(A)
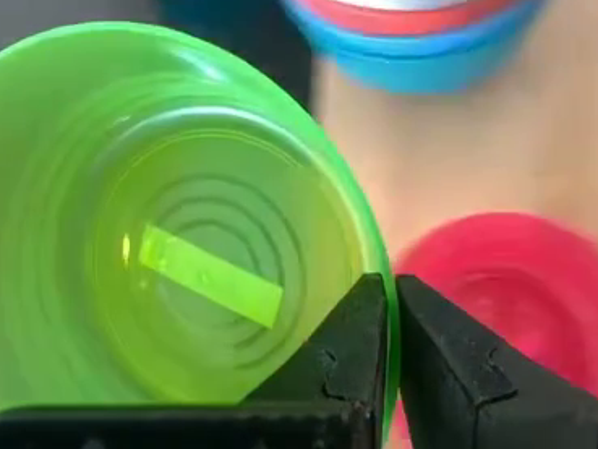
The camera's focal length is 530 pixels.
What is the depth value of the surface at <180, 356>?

Approx. 152 millimeters.

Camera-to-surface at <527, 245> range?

Approx. 246 millimeters.

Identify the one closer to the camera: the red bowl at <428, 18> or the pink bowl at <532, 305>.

The red bowl.

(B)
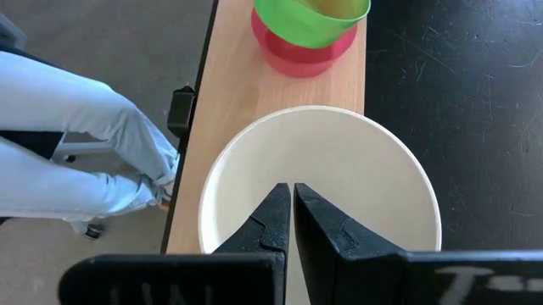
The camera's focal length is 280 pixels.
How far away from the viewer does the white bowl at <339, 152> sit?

Approx. 211 millimeters.

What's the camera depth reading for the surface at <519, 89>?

Approx. 377 millimeters.

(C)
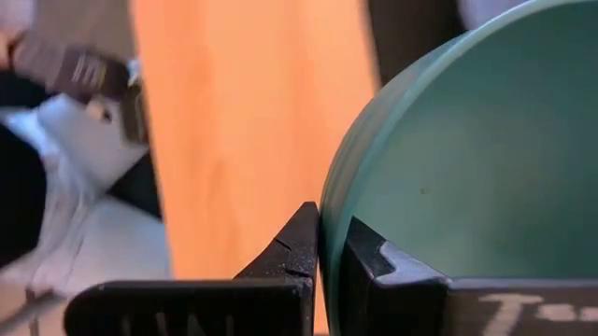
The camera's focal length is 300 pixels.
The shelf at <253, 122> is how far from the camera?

Approx. 237 millimeters.

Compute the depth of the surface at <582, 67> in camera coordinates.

Approx. 110 millimeters.

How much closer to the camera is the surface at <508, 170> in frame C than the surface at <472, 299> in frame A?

128 millimeters.

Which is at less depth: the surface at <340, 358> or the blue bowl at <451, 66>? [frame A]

The surface at <340, 358>.

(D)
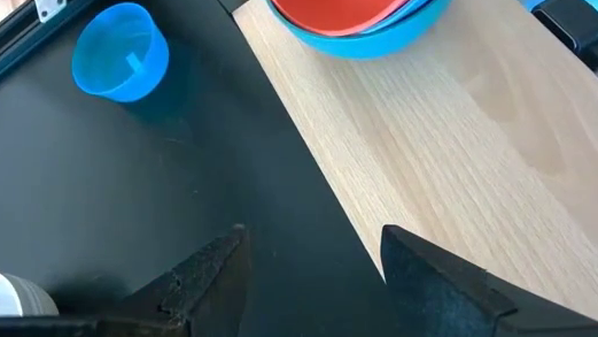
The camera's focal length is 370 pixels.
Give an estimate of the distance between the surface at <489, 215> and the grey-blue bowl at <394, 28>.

Approx. 142 millimeters.

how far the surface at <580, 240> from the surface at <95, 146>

Approx. 483 millimeters.

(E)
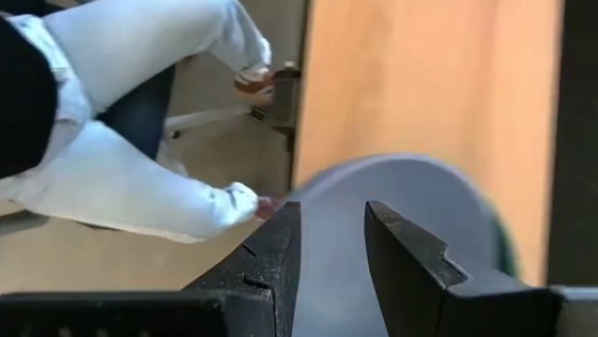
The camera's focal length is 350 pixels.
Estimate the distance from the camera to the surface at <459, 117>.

Approx. 268 millimeters.

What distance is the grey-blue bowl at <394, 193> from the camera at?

Approx. 186 millimeters.

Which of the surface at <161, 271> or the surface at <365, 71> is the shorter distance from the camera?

The surface at <365, 71>.

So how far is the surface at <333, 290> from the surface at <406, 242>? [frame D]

Approx. 243 millimeters.

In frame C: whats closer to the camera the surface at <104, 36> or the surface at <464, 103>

The surface at <464, 103>.

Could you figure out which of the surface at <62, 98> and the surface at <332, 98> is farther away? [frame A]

The surface at <332, 98>.

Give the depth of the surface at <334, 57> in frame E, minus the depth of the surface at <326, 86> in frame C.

76 millimeters.

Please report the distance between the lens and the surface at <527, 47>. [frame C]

Approx. 104 millimeters.

